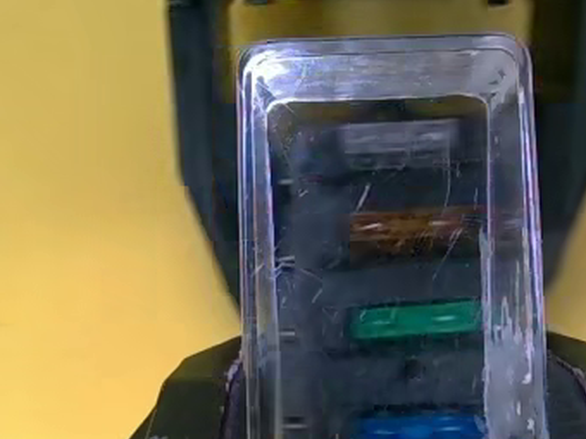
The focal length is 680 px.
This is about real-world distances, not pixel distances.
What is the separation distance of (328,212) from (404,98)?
0.75 inches

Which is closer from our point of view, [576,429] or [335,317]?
[576,429]

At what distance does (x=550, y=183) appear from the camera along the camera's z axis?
117 millimetres

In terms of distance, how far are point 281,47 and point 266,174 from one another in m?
0.017

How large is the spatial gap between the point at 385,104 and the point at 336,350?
0.116 ft

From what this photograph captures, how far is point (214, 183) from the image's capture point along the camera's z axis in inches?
4.97

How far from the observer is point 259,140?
0.319 feet

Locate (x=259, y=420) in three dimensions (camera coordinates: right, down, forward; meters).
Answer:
(-0.005, 0.027, 0.089)

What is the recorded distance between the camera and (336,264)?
9.7 centimetres

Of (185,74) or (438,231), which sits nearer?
(438,231)

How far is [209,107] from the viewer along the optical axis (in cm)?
12.5

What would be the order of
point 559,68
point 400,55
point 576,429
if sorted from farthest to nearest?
point 559,68, point 400,55, point 576,429

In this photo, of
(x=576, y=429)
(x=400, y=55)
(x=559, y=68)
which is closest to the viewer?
(x=576, y=429)

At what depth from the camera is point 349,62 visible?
0.092 m

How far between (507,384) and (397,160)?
1.38 inches

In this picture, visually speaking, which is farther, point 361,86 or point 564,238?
point 564,238

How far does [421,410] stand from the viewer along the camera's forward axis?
0.306 ft

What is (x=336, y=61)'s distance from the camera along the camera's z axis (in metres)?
0.092

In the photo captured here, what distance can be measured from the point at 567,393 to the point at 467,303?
0.074ft

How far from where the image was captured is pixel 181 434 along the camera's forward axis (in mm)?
69

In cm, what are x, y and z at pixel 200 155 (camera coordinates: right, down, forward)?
(-1.7, -1.1, 12.6)

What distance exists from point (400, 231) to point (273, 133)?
23mm

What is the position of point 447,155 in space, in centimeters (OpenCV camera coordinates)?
(2.2, -0.9, 9.7)
